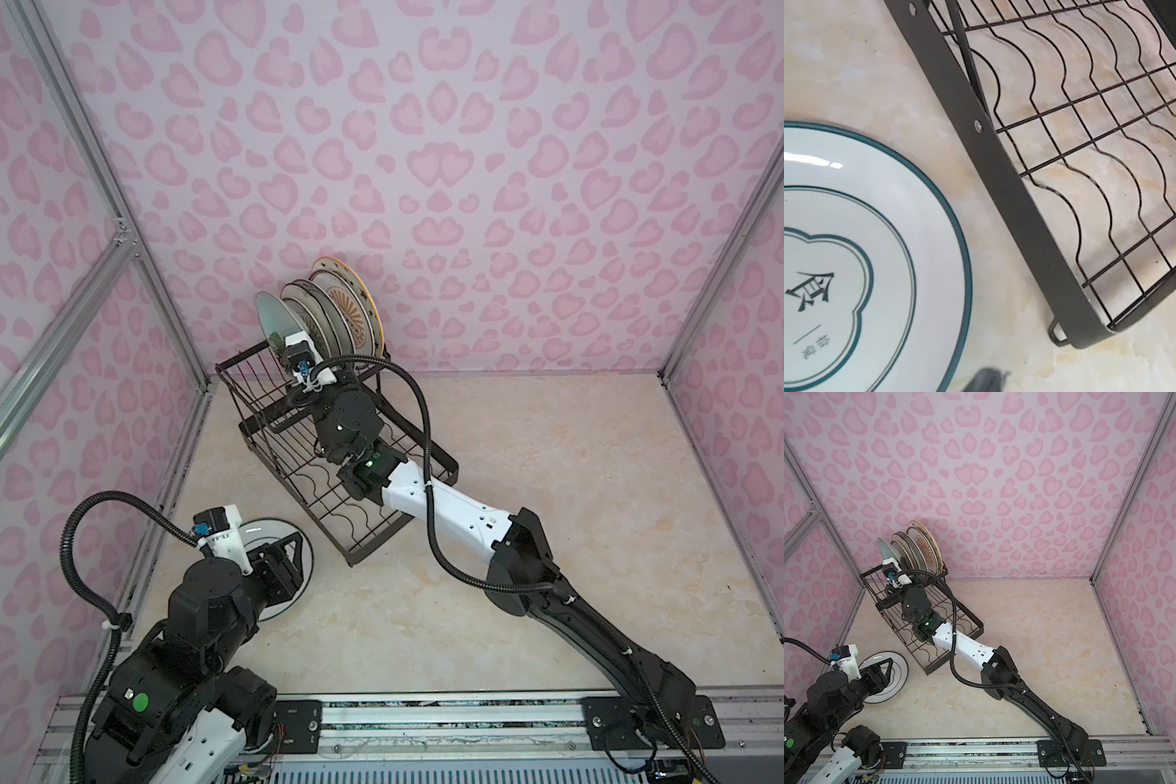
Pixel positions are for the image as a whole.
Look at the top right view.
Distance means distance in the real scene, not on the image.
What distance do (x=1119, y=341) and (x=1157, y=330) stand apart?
3.6 centimetres

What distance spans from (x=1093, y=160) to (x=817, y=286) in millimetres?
218

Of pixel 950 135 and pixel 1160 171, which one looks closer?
pixel 950 135

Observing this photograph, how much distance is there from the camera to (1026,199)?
0.975ft

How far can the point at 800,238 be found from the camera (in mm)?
317

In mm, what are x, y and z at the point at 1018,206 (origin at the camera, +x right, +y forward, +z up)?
(27, 310, -6)

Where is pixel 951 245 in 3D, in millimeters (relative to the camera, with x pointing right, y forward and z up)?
(-15, 319, -29)

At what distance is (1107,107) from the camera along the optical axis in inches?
15.79

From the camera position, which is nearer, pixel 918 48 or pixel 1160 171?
pixel 918 48

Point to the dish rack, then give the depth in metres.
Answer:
[946,65], 0.322 metres

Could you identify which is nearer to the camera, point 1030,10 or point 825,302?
point 825,302

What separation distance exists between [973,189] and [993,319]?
9.0 centimetres

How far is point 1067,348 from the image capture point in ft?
1.087

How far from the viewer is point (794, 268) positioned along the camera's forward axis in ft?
1.020

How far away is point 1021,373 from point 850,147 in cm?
17.8

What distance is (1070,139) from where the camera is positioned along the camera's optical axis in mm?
394

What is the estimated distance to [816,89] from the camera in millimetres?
361

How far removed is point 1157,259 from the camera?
0.372 meters
